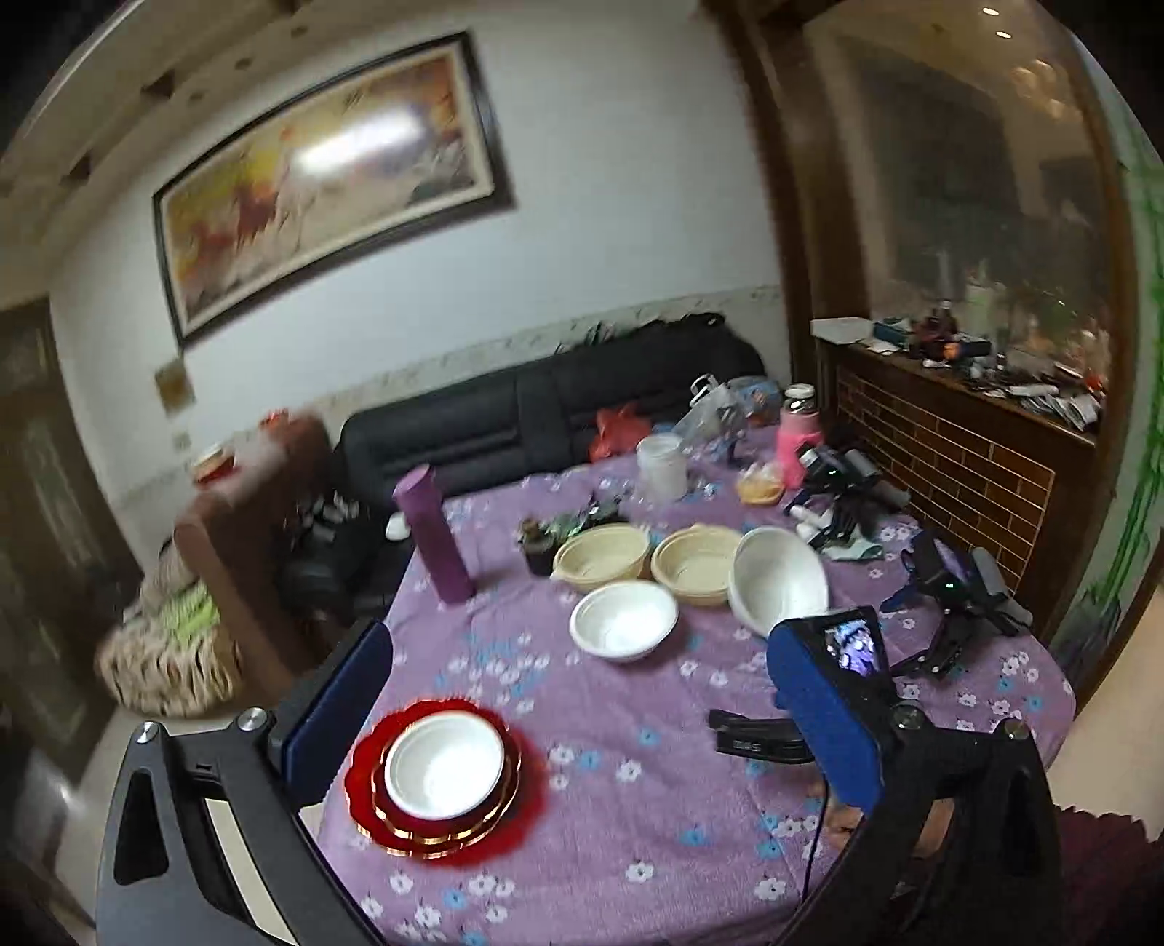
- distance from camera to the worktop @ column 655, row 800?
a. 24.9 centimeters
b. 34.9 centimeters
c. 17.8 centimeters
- b
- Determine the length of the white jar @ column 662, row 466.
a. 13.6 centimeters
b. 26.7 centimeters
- a
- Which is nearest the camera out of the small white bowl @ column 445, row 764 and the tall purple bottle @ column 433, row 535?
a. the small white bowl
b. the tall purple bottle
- a
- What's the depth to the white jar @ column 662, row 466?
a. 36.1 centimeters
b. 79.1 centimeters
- b
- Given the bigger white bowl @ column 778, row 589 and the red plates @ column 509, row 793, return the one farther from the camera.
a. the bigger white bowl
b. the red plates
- a
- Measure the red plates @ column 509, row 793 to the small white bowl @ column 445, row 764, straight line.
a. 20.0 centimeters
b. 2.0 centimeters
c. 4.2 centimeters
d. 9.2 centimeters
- d
